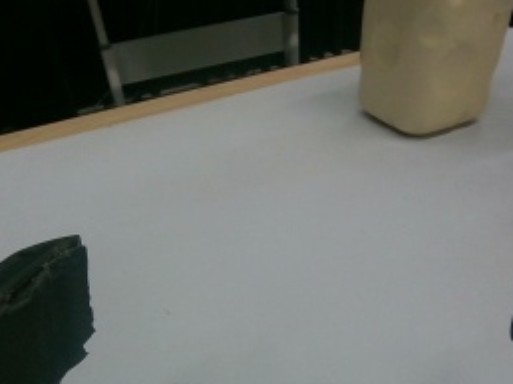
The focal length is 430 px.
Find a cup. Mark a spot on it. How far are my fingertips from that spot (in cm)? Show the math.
Where the fingertips would meet: at (297, 267), depth ~ 11.4 cm
Cup: at (430, 60), depth ~ 29.5 cm
Ahead = object depth - fingertip depth = 29.5 - 11.4 = 18.1 cm
Right of the fingertips ~ 10.7 cm
Down from the fingertips ~ -13.0 cm
Distance = sqrt(ahead**2 + right**2 + down**2) = sqrt(18.1**2 + 10.7**2 + (-13.0)**2) = 24.7 cm
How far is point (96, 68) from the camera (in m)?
1.589
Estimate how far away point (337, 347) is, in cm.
18.9
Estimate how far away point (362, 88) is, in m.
0.358
